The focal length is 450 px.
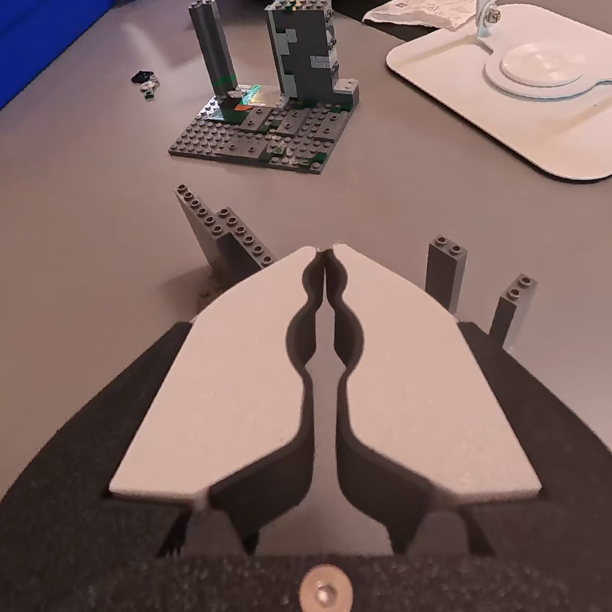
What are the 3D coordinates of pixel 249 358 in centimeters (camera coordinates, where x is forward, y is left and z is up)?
(8.8, 1.1, -1.0)

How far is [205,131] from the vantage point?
358 millimetres

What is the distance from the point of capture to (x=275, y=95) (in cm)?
37.1

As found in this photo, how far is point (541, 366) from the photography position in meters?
0.210

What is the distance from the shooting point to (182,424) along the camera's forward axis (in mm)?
76

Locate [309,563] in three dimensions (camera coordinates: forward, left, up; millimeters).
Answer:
(54, -1, -30)

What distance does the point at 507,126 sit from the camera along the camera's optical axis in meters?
0.308

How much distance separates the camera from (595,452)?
69 mm

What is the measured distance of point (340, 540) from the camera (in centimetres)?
18.5

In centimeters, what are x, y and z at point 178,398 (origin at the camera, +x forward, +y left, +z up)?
(8.0, 2.2, -1.6)

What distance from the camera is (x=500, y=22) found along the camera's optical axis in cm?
38.9

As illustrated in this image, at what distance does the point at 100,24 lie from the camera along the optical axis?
533 millimetres
